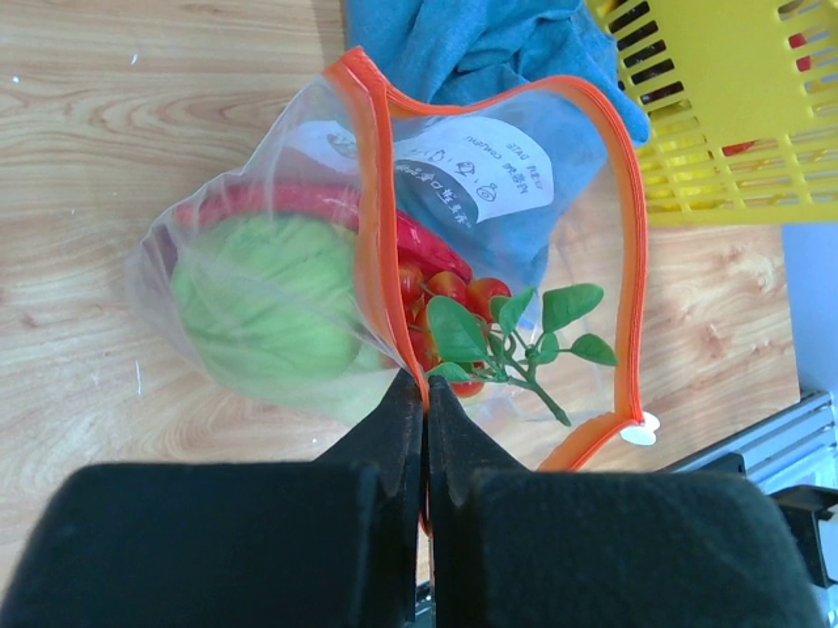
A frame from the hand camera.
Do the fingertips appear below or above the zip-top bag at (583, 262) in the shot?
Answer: Below.
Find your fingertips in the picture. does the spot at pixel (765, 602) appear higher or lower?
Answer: Lower.
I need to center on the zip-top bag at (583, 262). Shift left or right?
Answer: Right.
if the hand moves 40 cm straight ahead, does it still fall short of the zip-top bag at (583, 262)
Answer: No.
